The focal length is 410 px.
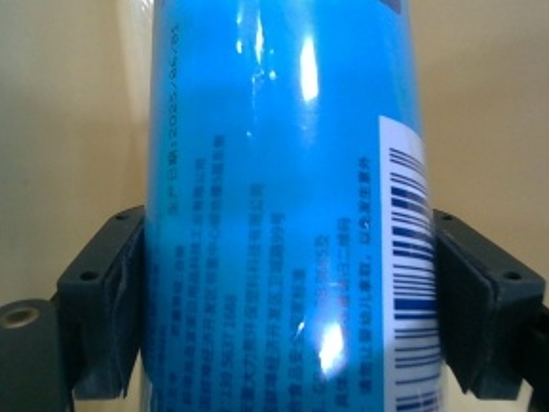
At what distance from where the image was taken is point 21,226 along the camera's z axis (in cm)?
9.4

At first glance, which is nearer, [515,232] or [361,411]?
[361,411]

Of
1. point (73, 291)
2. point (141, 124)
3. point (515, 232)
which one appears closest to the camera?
point (73, 291)

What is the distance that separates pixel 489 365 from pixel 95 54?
167mm

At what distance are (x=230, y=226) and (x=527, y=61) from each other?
239 mm

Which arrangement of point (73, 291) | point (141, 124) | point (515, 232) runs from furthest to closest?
point (515, 232) → point (141, 124) → point (73, 291)

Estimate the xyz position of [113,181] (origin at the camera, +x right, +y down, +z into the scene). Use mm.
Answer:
(-69, -10, 169)

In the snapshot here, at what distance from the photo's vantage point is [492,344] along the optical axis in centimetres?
7.5

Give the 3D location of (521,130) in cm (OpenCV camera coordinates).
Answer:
(14.5, -4.5, 25.7)

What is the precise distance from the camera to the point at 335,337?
0.073 meters

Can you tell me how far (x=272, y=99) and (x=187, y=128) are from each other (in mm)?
19

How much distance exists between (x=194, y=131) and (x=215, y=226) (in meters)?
0.021

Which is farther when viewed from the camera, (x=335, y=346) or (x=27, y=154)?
(x=27, y=154)

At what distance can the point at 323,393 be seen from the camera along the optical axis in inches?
2.65

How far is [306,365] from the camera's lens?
2.76 inches

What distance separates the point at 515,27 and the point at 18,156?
0.840 ft

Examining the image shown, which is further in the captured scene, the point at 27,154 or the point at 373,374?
the point at 27,154

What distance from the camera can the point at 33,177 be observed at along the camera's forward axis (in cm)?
10.1

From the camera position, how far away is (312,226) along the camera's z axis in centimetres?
8.1

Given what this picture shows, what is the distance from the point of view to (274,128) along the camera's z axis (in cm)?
8.3

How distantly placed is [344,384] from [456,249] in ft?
0.111

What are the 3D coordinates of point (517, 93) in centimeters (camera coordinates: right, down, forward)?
(13.9, -6.5, 25.0)

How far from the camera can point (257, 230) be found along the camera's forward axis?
80 millimetres
